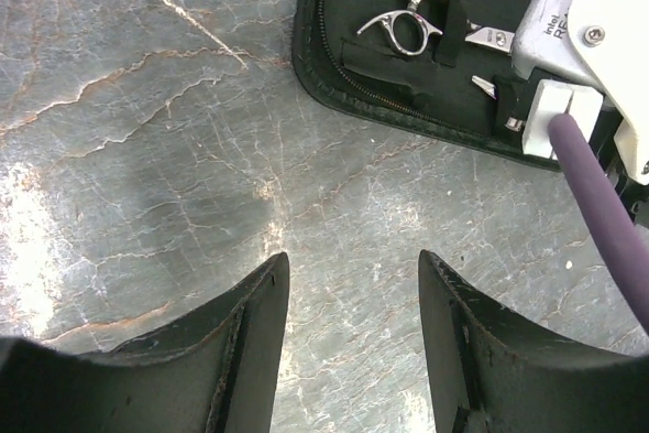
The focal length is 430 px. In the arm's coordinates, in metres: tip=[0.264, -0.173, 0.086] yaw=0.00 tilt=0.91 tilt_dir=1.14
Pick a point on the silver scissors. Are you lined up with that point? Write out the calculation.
Silver scissors: pixel (492, 38)
Going straight down, the gripper lands at: (281, 236)
Offset right in the image ~ 0.128 m
Offset up in the image ~ 0.113 m
Image right, in the arm's axes = (cos(yaw), sin(yaw)) = (cos(0.00), sin(0.00)) = (1.000, 0.000)
Image up, in the arm's axes = (-sin(yaw), cos(yaw)) = (0.000, 1.000)
Move = offset right * image right + offset up * image up = 0.128 * (1.000, 0.000) + 0.113 * (0.000, 1.000) = (0.128, 0.113) m
Goal = tip + move = (0.264, -0.173) + (0.128, 0.113) = (0.392, -0.060) m
Length of the move = sqrt(0.128**2 + 0.113**2) = 0.171 m
Lined up (within 0.02 m)? 0.171 >= 0.02, so no
